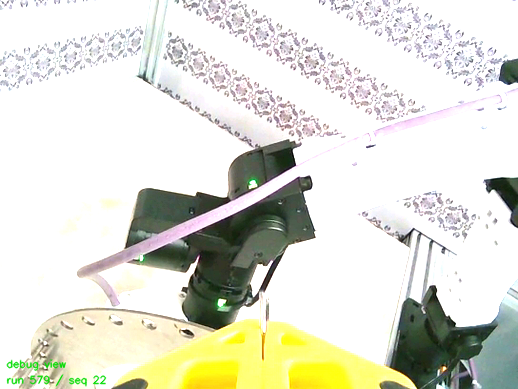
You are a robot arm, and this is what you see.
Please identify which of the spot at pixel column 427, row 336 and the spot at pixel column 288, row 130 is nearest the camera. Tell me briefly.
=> I'd say the spot at pixel column 427, row 336.
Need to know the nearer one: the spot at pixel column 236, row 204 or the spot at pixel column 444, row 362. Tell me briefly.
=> Going with the spot at pixel column 236, row 204.
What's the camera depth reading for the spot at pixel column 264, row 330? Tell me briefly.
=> About 8.4 centimetres.
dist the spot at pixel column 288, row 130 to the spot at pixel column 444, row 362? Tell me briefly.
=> About 54.5 centimetres.
